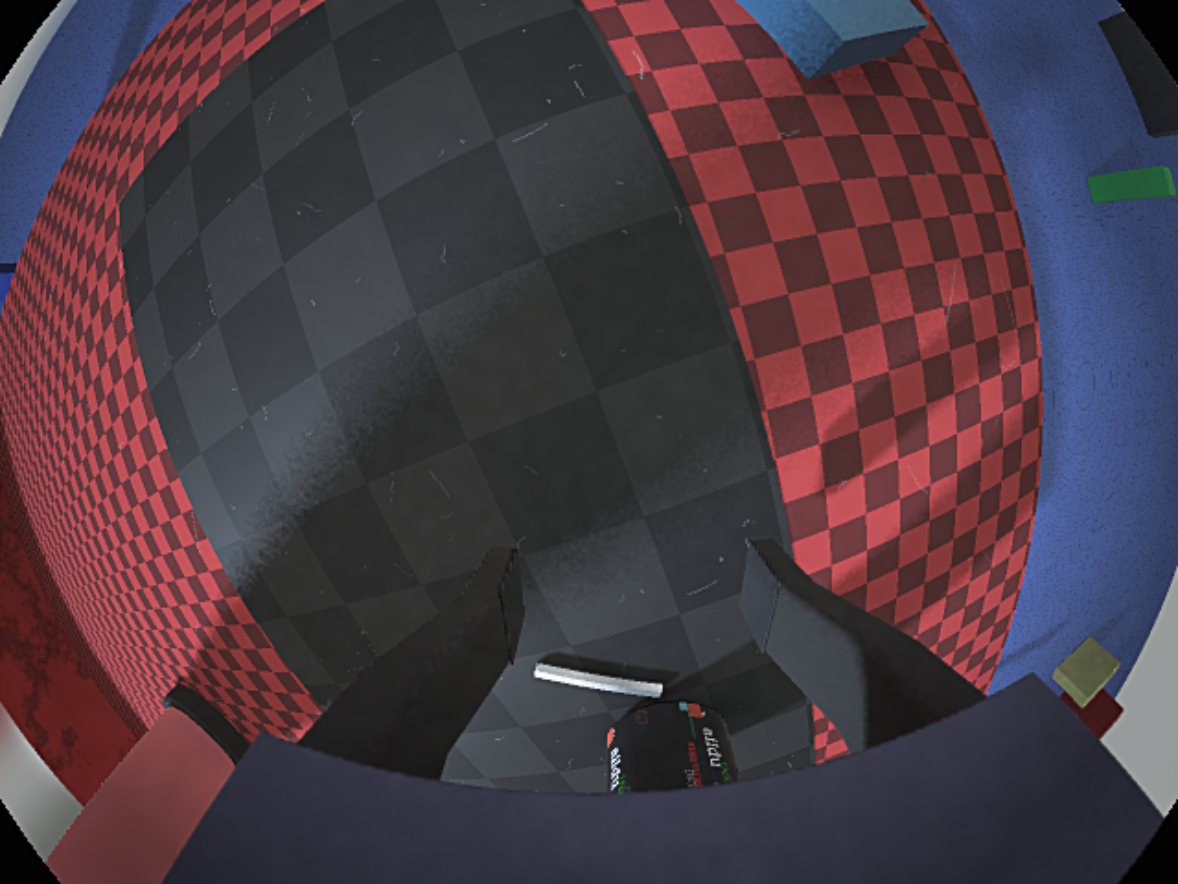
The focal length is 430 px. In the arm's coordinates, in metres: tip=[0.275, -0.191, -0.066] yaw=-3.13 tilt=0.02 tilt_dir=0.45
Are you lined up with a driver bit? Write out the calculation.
Driver bit: at (599, 680)
Where the gripper would land: (630, 542)
Gap right in the picture ≈ -0.011 m
Gap up in the picture ≈ -0.058 m
Picture right, in the arm's axes = (cos(yaw), sin(yaw)) = (cos(-3.13), sin(-3.13)) = (-1.000, -0.012)
Picture up, in the arm's axes = (-sin(yaw), cos(yaw)) = (0.012, -1.000)
Move = gap right × picture right + gap up × picture up = -0.011 × (-1.000, -0.012) + (-0.058) × (0.012, -1.000) = (0.010, 0.058) m
Target = tip + move = (0.275, -0.191) + (0.010, 0.058) = (0.285, -0.133) m
Length of the move = √(0.010² + 0.058²) = 0.059 m
Lined up (within 0.02 m)? 0.059 ≥ 0.02, so no
